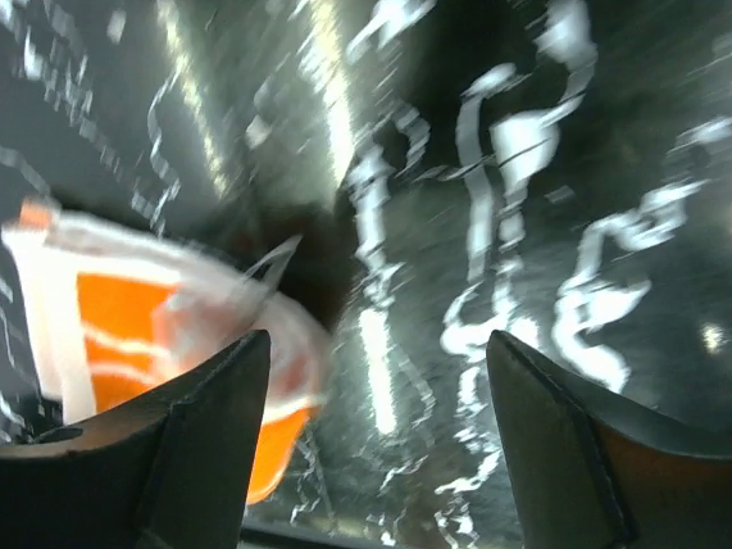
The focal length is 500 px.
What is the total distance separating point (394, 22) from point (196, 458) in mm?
110

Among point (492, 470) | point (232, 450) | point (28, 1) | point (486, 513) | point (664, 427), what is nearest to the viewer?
point (664, 427)

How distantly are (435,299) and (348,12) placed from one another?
9.5cm

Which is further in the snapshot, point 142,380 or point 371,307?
point 142,380

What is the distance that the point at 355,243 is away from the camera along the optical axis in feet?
0.563

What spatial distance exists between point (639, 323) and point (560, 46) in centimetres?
9.3

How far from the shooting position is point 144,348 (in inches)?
8.09

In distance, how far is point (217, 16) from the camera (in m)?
0.137

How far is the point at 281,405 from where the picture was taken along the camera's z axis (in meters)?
0.171

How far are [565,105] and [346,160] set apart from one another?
0.064m

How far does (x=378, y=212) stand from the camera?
0.162 m

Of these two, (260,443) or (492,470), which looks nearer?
(260,443)

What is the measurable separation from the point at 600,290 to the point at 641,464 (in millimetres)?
106

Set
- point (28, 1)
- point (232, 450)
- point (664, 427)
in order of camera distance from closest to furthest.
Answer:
point (664, 427)
point (232, 450)
point (28, 1)

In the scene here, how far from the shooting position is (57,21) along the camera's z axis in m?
0.151

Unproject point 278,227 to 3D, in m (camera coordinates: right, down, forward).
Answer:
(-0.030, -0.016, 0.176)

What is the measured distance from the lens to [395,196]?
0.514 ft

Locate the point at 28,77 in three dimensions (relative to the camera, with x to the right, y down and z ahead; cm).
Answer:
(-11.0, -6.4, 16.6)

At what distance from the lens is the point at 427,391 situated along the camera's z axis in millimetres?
208

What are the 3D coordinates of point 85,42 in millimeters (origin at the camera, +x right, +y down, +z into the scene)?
(-84, -70, 153)

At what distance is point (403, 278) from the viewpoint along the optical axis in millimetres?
175

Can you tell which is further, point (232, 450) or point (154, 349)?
point (154, 349)

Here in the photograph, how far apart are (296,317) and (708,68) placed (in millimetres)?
146
